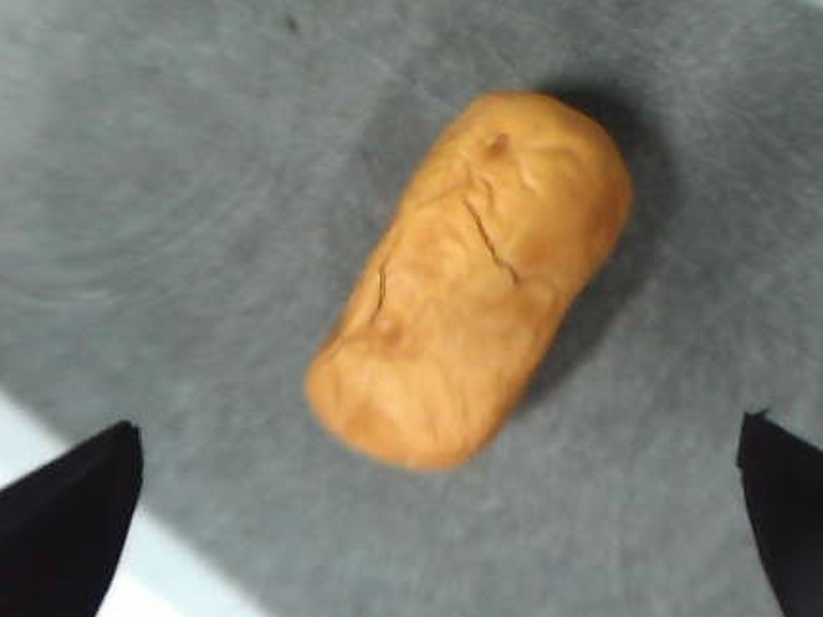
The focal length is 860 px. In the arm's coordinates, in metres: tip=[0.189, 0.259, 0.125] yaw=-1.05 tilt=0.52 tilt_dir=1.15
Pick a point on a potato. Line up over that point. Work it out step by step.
Potato: pixel (515, 205)
Where the gripper would land: (570, 374)
Error right in the image ≈ -0.004 m
Error up in the image ≈ 0.039 m
Image right, in the arm's axes = (cos(yaw), sin(yaw)) = (cos(-1.05), sin(-1.05)) = (0.498, -0.867)
Image up, in the arm's axes = (-sin(yaw), cos(yaw)) = (0.867, 0.498)
Move = error right * image right + error up * image up = -0.004 * (0.498, -0.867) + 0.039 * (0.867, 0.498) = (0.032, 0.023) m
Goal = tip + move = (0.189, 0.259) + (0.032, 0.023) = (0.221, 0.282) m
Distance to move = sqrt(0.032^2 + 0.023^2) = 0.039 m
Lined up to begin with (within 0.02 m)? 0.039 >= 0.02, so no
